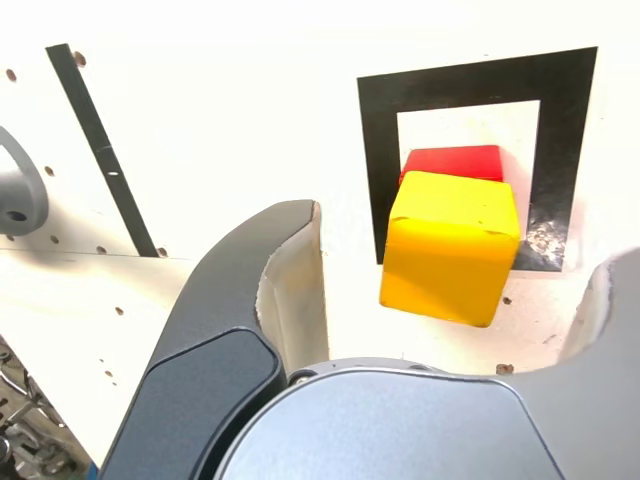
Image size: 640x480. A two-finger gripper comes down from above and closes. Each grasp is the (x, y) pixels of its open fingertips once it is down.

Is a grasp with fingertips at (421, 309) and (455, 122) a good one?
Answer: Yes

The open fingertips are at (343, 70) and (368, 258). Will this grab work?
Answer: No

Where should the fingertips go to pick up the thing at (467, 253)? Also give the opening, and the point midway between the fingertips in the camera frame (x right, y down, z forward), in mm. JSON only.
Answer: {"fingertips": [[370, 217], [532, 244]], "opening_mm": 61, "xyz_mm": [51, -4, 153]}

